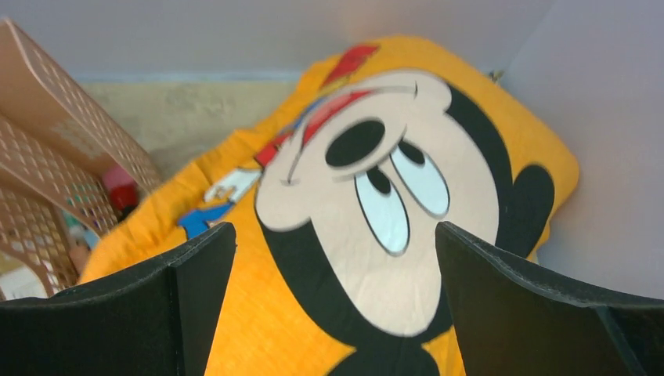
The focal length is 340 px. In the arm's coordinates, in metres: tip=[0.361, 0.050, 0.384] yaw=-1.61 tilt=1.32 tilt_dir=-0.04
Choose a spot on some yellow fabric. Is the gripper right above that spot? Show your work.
Yellow fabric: pixel (270, 342)
Where the gripper would land: (334, 284)
Offset right in the picture: about -0.050 m
Offset up in the picture: about -0.045 m
Picture right, in the arm's axes = (cos(yaw), sin(yaw)) = (cos(-1.61), sin(-1.61)) = (-0.039, -0.999)
Picture up, in the arm's axes = (-sin(yaw), cos(yaw)) = (0.999, -0.039)
Move = offset right * picture right + offset up * picture up = -0.050 * (-0.039, -0.999) + (-0.045) * (0.999, -0.039) = (-0.043, 0.052) m
Target = tip + move = (0.361, 0.050) + (-0.043, 0.052) = (0.318, 0.102) m
Distance to move = sqrt((-0.043)^2 + 0.052^2) = 0.067 m
Lined up (within 0.02 m)? 0.067 >= 0.02, so no
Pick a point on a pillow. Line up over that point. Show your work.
Pillow: pixel (399, 148)
Where the gripper would land: (334, 284)
Offset right in the picture: about 0.064 m
Offset up in the picture: about 0.133 m
Picture right, in the arm's axes = (cos(yaw), sin(yaw)) = (cos(-1.61), sin(-1.61)) = (-0.039, -0.999)
Picture up, in the arm's axes = (-sin(yaw), cos(yaw)) = (0.999, -0.039)
Move = offset right * picture right + offset up * picture up = 0.064 * (-0.039, -0.999) + 0.133 * (0.999, -0.039) = (0.130, -0.069) m
Target = tip + move = (0.361, 0.050) + (0.130, -0.069) = (0.491, -0.019) m
Distance to move = sqrt(0.130^2 + (-0.069)^2) = 0.147 m
Lined up to begin with (within 0.02 m)? 0.147 >= 0.02, so no
